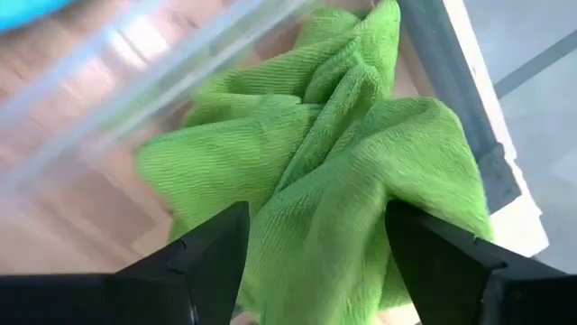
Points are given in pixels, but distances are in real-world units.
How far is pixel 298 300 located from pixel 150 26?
0.590 feet

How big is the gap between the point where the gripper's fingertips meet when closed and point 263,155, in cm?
5.7

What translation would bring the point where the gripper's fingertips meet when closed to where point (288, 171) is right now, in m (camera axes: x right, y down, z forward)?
(-0.013, -0.014, 0.041)

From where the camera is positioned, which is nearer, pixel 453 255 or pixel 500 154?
pixel 453 255

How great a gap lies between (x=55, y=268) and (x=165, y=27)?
0.694 ft

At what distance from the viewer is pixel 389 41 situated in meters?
0.166

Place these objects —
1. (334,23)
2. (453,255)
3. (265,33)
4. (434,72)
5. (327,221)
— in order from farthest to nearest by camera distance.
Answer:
(434,72), (265,33), (334,23), (327,221), (453,255)

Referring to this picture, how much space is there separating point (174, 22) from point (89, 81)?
0.068 metres

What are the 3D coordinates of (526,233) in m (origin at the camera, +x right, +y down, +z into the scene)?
(0.241, 0.074, 0.299)

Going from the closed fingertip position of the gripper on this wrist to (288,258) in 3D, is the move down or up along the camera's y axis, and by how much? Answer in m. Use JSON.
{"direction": "down", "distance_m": 0.020}

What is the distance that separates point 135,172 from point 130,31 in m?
0.097

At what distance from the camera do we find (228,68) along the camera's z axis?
19.7cm

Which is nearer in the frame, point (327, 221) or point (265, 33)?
point (327, 221)

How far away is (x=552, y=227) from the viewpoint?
0.305 m

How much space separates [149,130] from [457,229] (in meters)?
0.198

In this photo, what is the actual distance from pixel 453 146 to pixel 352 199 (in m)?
0.041

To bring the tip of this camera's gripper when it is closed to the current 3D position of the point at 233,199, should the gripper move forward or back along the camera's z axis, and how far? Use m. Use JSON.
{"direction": "forward", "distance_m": 0.049}

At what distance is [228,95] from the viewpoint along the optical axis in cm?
17.3

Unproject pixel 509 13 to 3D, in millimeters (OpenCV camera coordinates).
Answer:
(159, -109, 212)

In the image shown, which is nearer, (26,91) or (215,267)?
(215,267)

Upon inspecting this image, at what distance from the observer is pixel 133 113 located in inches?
7.84

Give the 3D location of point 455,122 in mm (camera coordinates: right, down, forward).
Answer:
(61, -15, 109)

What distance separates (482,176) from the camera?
234mm

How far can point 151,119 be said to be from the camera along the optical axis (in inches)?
7.98

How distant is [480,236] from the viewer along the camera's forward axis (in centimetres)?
9.0

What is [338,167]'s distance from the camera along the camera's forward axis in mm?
110

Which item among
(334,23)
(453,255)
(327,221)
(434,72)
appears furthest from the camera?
(434,72)
